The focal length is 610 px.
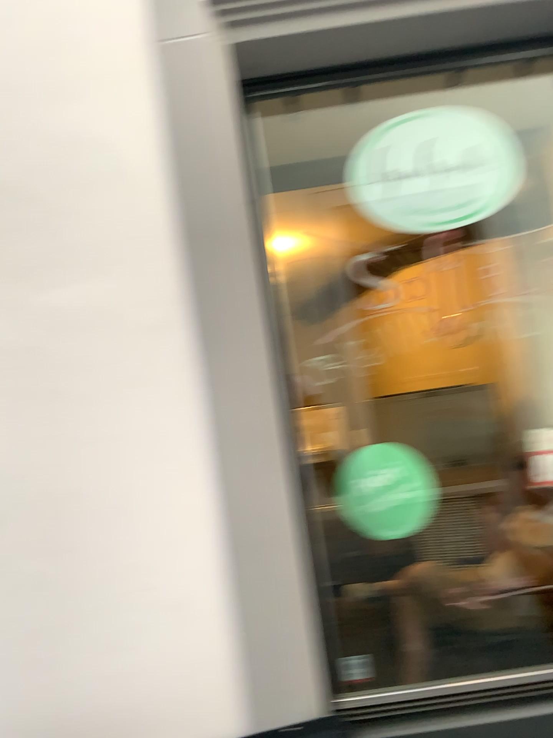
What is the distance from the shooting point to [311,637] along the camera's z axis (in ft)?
5.45

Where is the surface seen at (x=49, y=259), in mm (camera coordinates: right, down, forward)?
(-568, -255, 1541)

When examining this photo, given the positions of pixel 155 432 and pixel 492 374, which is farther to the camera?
pixel 492 374

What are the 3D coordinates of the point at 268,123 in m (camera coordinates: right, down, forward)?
(-0.03, -0.88, 2.29)

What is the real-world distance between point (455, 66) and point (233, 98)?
67 cm

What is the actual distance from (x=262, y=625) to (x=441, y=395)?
2520mm

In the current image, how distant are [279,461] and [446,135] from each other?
1.09 meters

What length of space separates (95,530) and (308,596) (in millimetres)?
643

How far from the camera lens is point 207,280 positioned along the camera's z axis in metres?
1.50

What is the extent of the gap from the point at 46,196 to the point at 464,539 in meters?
2.95

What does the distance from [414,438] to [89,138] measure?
9.05 feet

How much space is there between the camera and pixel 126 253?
1534mm

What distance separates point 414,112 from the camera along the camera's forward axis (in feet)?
6.34

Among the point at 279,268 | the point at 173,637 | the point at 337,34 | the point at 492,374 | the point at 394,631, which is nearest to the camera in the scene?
the point at 173,637

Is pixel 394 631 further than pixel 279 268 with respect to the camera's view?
No

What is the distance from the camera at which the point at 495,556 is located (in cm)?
310

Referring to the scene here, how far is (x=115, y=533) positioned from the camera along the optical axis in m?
1.49

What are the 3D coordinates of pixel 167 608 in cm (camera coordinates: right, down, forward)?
(-26, 59, 148)

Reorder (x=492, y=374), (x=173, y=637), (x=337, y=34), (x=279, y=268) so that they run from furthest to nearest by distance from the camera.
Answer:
(x=279, y=268), (x=492, y=374), (x=337, y=34), (x=173, y=637)

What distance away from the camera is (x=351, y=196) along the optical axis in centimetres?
185

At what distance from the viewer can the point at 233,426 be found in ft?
4.85

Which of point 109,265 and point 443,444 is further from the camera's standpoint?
point 443,444

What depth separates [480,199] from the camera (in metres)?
1.85
